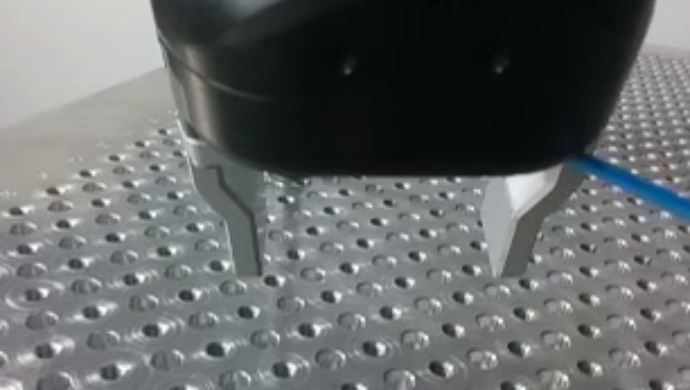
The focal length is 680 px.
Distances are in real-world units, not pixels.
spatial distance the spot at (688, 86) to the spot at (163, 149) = 16.2 inches.
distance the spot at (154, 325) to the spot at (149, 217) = 2.8 inches.
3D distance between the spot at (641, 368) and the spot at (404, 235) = 3.8 inches.
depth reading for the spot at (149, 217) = 10.1 inches.
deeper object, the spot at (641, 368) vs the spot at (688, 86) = The spot at (688, 86).
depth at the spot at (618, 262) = 10.3 inches.
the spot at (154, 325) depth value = 7.7 inches.
